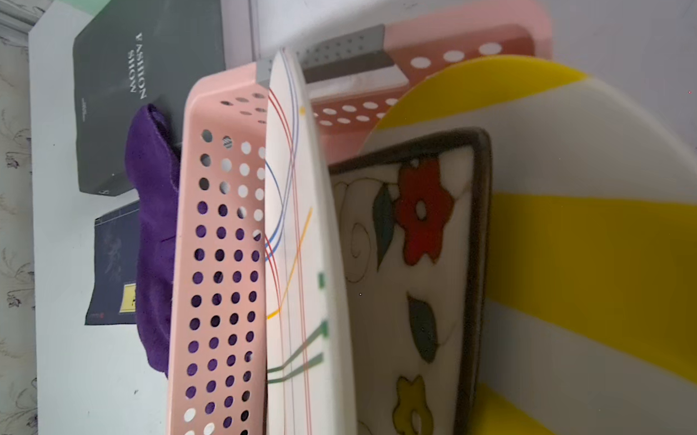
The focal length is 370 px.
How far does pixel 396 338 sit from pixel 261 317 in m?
0.163

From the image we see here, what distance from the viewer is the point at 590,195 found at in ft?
0.332

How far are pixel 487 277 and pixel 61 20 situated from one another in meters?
0.751

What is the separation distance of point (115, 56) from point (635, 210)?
472mm

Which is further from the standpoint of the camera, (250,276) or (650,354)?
(250,276)

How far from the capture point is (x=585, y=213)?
10.2cm

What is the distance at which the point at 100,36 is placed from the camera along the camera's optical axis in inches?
16.85

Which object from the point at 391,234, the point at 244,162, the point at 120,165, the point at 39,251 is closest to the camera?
the point at 391,234

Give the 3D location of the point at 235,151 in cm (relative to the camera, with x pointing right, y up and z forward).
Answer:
(-8.2, 4.3, 27.7)

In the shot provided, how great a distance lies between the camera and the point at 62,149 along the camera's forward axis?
58.3 centimetres

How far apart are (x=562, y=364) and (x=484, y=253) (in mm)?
39

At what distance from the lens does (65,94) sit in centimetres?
58.6

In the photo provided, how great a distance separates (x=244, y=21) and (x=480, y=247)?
301 millimetres

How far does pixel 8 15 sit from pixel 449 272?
92.5 centimetres

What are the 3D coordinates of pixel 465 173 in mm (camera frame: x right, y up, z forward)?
(41, 13, 134)

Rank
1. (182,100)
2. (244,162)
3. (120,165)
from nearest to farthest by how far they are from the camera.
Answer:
(244,162), (182,100), (120,165)

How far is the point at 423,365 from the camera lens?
5.84 inches

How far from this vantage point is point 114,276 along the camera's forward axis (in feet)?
1.445

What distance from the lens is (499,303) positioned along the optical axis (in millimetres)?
125

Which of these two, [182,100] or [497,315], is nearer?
[497,315]

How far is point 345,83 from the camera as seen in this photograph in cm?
19.9

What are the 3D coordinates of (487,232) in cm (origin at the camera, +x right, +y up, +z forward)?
(4.7, -0.5, 12.7)

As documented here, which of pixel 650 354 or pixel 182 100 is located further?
pixel 182 100
